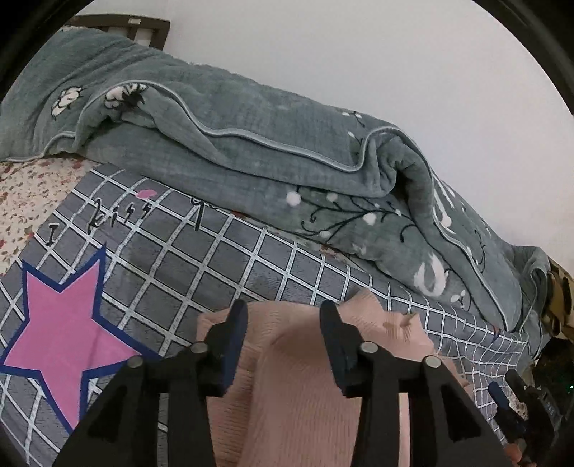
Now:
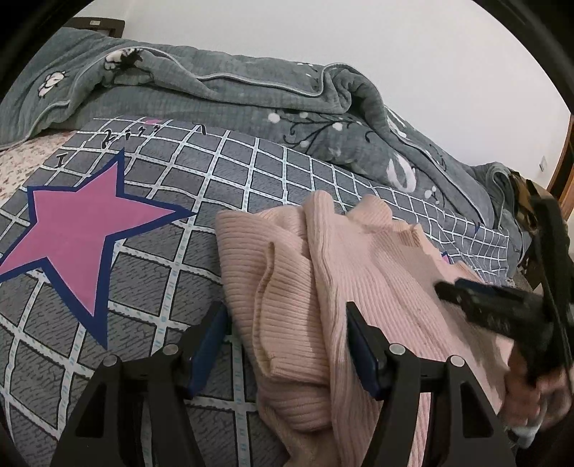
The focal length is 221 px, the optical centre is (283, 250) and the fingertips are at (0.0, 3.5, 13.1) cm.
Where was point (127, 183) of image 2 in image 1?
[104, 297]
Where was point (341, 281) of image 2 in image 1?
out of view
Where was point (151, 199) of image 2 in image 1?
[122, 331]
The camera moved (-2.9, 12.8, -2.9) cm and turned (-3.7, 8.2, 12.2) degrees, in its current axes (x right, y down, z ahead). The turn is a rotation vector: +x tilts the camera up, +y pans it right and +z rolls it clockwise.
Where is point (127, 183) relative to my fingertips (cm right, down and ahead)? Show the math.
Same point in image 1: (104, 297)
Lens distortion: too large to triangulate
Depth by eye ≈ 15.4 cm
Right of the camera ≈ -13.9 cm
Down from the camera ≈ -5.9 cm
Offset = (right, down, depth) - fingertips = (-13.9, -5.9, 15.4) - (0.0, 3.5, 13.1) = (-13.9, -9.4, 2.3) cm
If I closed now, would that point be between the fingertips? no
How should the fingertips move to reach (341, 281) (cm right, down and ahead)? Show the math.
Same point in image 1: out of view, so can't triangulate
Depth by eye ≈ 11.8 cm
Right of the camera = (x - centre x) · depth / focal length = (341 - 283) · 11.8 / 221 = 3.1 cm
Down from the camera = (y - centre y) · depth / focal length = (281 - 250) · 11.8 / 221 = 1.7 cm
Offset = (right, down, depth) - fingertips = (3.1, 1.7, 11.8) - (0.0, 3.5, 13.1) = (3.1, -1.8, -1.3) cm
If I closed now, would that point be between the fingertips? no
